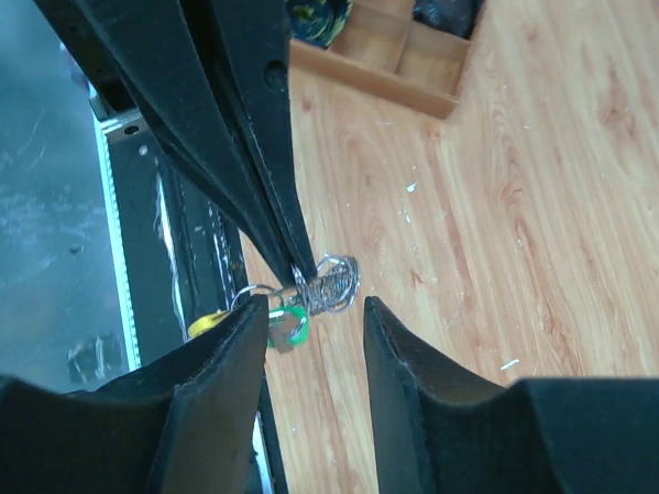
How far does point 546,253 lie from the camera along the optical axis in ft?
1.829

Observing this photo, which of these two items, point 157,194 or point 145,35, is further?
point 157,194

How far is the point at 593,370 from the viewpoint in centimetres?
53.5

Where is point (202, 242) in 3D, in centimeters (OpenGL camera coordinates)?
(-15.2, 0.5, -51.6)

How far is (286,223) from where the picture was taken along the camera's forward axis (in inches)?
6.09

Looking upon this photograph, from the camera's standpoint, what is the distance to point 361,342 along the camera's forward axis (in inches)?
20.18

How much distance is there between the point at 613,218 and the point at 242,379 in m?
0.630

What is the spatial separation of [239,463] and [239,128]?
0.095m

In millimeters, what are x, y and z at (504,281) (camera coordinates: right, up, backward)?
(224, -44, -545)

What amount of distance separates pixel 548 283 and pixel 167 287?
47.6 centimetres

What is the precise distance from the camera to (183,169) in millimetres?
179

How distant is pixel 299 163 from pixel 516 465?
529 millimetres

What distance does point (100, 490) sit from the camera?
4.7 cm

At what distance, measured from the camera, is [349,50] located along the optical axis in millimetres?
576

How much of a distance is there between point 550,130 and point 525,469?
0.656 meters

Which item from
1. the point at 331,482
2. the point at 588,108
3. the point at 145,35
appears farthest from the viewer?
the point at 588,108

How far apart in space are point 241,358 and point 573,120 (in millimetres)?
651

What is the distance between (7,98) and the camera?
52.3cm

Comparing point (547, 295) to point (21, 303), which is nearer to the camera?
point (21, 303)

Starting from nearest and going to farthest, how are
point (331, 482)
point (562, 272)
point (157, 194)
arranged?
point (331, 482) → point (157, 194) → point (562, 272)

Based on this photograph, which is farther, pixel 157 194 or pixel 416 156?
pixel 416 156

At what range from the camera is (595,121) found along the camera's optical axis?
0.602 m

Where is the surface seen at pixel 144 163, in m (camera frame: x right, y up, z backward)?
(-0.226, 0.102, -0.523)
